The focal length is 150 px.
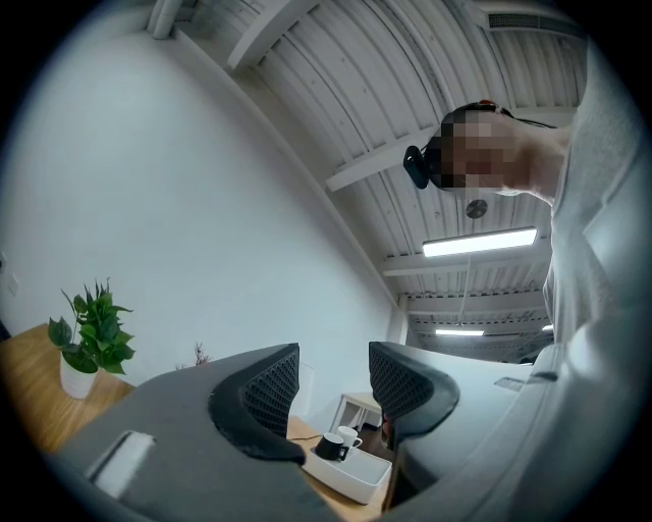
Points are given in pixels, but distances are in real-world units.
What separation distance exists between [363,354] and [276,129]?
9.377 ft

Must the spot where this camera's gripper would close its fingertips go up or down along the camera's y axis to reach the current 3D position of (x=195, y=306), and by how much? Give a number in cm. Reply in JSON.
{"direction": "down", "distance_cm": 23.2}

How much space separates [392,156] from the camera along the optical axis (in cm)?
115.3

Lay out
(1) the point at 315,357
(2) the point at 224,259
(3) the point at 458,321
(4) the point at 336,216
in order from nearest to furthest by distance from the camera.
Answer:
(2) the point at 224,259, (1) the point at 315,357, (4) the point at 336,216, (3) the point at 458,321

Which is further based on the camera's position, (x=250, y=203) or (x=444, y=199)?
(x=444, y=199)

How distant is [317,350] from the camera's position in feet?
4.627

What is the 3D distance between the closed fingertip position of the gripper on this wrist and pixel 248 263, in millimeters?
1137

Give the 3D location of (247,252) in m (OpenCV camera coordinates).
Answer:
(-0.607, -0.067, 1.076)

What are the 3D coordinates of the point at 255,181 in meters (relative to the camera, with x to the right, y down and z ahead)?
(-0.620, -0.677, 1.155)

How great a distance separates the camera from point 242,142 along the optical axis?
3.468 feet

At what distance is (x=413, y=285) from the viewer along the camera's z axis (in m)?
2.745

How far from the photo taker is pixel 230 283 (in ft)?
3.157

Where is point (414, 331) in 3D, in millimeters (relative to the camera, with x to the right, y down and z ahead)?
(2106, 1729, 3281)

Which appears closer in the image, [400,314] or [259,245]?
[259,245]

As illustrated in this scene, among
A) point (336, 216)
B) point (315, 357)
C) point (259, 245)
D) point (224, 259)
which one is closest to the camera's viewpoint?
point (224, 259)

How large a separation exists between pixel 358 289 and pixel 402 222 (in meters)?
1.096

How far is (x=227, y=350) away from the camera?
861 millimetres

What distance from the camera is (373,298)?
7.605 ft

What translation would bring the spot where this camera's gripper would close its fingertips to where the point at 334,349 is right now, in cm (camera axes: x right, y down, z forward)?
(6.7, 93.0, 146.9)

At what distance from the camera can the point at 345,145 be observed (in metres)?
1.450

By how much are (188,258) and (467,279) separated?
2.954 metres

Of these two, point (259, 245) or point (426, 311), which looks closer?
point (259, 245)

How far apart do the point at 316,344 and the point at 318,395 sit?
1.943 ft

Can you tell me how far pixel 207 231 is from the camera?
0.879 meters

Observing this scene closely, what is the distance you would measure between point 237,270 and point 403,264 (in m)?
2.168

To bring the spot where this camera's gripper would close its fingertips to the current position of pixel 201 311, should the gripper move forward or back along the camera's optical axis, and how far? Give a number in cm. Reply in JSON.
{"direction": "forward", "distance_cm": 68.3}

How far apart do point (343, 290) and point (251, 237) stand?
3.899 feet
